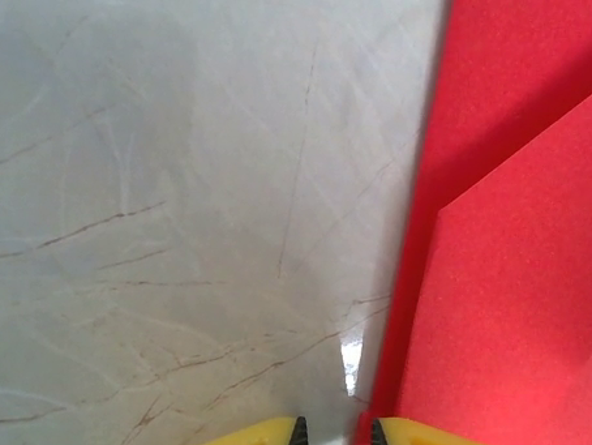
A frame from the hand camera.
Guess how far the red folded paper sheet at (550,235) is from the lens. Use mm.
about 101 millimetres
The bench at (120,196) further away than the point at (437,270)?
no
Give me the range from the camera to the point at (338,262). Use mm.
about 87 millimetres
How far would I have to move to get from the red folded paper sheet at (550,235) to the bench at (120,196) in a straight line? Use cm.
about 8.2 centimetres
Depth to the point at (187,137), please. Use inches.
about 2.9 inches
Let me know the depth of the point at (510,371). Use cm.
about 10.6 centimetres
